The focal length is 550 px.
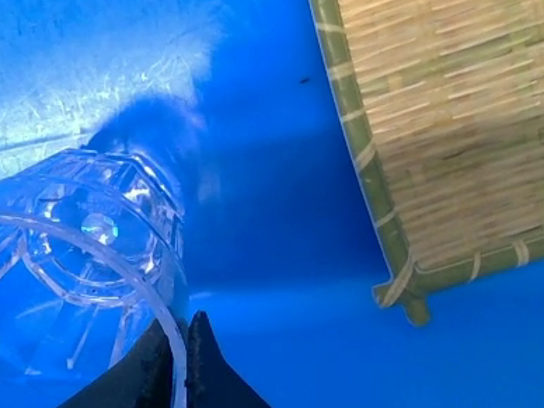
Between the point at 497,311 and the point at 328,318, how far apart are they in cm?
6.3

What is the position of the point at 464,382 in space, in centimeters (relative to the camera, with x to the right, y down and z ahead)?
(6.6, 6.2, 19.3)

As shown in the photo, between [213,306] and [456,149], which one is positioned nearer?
[456,149]

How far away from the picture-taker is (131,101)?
20.9cm

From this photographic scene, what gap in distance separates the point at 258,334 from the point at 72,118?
0.11 m

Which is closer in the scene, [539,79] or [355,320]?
[539,79]

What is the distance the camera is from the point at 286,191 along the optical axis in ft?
0.72

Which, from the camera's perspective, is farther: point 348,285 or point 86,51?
point 348,285

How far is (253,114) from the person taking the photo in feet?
0.69

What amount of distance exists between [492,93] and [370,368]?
106 millimetres

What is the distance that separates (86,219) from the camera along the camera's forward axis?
0.21 m

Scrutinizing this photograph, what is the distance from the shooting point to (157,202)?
0.22 metres

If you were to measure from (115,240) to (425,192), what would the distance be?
11.9cm

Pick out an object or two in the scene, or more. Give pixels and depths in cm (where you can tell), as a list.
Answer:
- mat (470, 83): 20.4 cm
- blue floor (9, 28): 20.0 cm
- clear cup (56, 267)

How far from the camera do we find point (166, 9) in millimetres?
200

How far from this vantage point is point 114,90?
20.8 centimetres

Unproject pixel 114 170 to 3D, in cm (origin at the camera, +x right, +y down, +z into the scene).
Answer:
(-6.3, -1.3, 21.4)

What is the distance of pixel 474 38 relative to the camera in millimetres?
200
